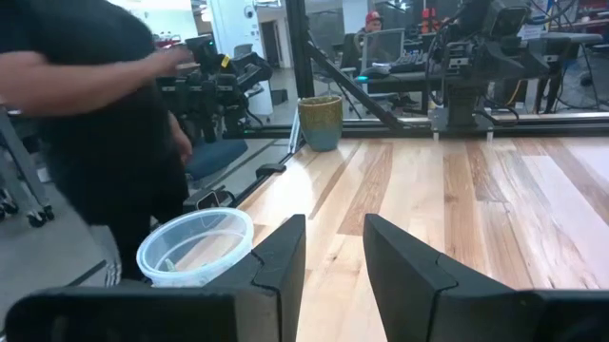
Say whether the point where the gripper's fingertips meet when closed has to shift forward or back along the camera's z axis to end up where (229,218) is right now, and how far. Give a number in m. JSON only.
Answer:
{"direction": "forward", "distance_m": 0.217}

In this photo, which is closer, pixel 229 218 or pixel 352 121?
pixel 229 218

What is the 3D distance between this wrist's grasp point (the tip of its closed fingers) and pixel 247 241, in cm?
18.5

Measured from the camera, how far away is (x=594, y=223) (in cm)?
36.6

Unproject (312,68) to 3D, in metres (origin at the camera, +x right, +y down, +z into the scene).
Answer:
(0.018, -0.254, 0.756)

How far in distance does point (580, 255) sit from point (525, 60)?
11.80 inches

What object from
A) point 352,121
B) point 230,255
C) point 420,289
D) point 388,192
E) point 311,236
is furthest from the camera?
point 352,121

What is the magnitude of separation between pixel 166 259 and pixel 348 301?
0.610 feet

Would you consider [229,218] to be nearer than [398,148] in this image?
Yes

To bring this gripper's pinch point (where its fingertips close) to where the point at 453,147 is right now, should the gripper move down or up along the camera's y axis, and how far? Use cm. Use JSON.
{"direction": "up", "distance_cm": 7.0}

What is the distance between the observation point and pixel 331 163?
0.64m

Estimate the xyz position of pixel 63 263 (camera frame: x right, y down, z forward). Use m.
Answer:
(-1.511, 0.571, 1.910)

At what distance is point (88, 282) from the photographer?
1.72 m

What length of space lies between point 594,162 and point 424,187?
284 mm

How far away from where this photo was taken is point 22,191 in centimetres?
242.3

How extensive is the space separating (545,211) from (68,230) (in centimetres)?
286.3

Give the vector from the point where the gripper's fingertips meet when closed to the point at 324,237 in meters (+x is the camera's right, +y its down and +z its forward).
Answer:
(0.014, 0.068, 0.300)

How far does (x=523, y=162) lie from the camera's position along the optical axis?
1.758 feet

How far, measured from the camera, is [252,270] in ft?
0.22

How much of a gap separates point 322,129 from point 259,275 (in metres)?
0.63

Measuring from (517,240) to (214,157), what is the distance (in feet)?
5.23

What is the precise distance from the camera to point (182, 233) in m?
0.32

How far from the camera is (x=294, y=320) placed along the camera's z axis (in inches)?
3.12

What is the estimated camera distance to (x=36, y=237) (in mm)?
2264

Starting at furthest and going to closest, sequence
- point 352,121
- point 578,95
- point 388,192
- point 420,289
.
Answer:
point 578,95, point 352,121, point 388,192, point 420,289

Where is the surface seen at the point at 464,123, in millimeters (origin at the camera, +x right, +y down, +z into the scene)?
(349, -106, 671)

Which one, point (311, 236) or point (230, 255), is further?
point (311, 236)
